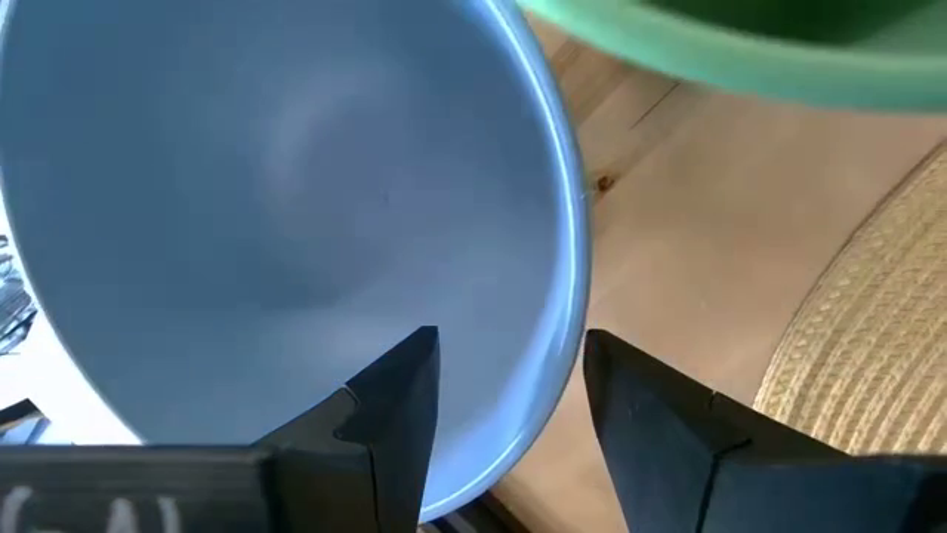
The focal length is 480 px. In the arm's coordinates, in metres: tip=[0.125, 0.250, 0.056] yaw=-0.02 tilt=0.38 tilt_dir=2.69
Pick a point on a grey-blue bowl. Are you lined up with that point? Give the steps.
Grey-blue bowl: at (290, 168)
Where the gripper would land: (567, 292)
Offset right in the image: about -0.096 m
Offset up in the image: about 0.044 m
Image right, in the arm's axes = (cos(yaw), sin(yaw)) = (cos(-0.02), sin(-0.02)) = (1.000, -0.020)
Image up, in the arm's axes = (-sin(yaw), cos(yaw)) = (0.020, 1.000)
Move = offset right * image right + offset up * image up = -0.096 * (1.000, -0.020) + 0.044 * (0.020, 1.000) = (-0.095, 0.046) m
New position = tip + move = (0.125, 0.250) + (-0.095, 0.046) = (0.030, 0.296) m
Distance to move = sqrt((-0.095)^2 + 0.046^2) = 0.106 m
Lined up (within 0.02 m)? 0.106 >= 0.02, so no
